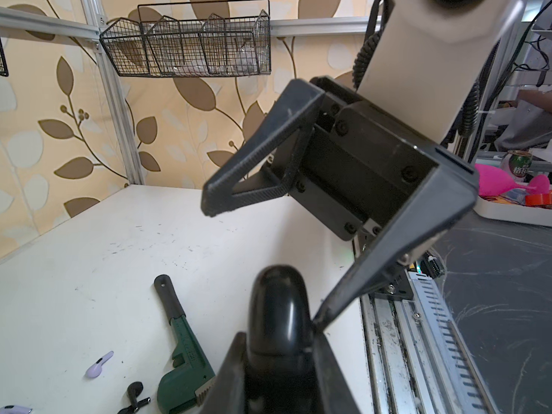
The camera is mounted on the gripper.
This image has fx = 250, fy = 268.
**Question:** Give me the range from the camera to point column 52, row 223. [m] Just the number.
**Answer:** 0.639

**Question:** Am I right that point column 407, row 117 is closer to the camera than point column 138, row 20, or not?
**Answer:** Yes.

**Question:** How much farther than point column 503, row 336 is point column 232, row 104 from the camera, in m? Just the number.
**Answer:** 0.396

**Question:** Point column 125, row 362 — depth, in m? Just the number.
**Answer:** 0.325

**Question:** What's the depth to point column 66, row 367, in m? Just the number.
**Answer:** 0.322

